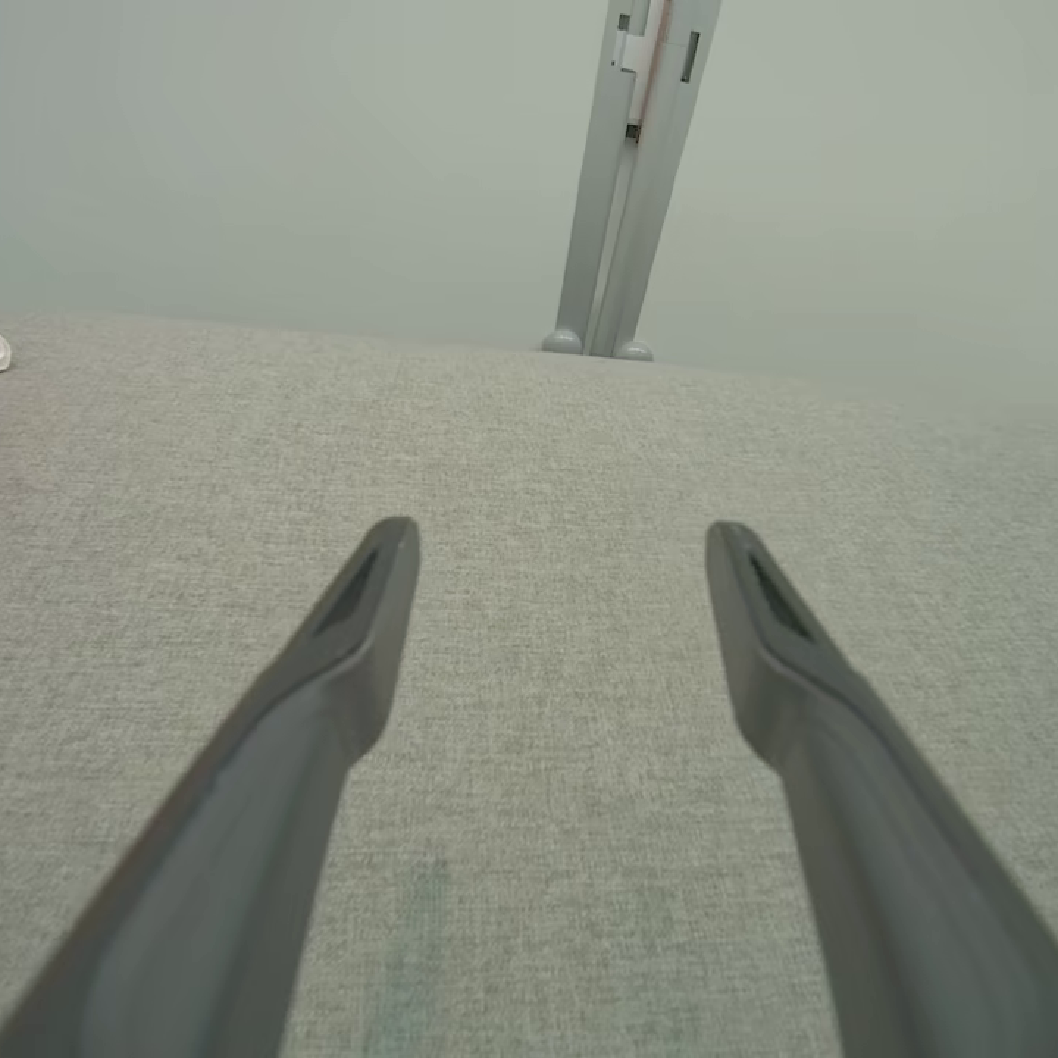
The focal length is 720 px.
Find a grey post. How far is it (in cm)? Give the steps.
Position in the image: (628, 177)
Edge pixels: (582, 166), (673, 183)
Span in the image = √((673 − 582)² + (183 − 166)²) = 93 px
Actual span ≈ 8.0 cm
Distance = focal length × actual span ÷ span in the image = 720 × 8.0 ÷ 93 = 61.9 cm
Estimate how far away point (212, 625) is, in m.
0.198
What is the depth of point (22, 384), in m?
0.282
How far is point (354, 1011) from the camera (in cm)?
13.6
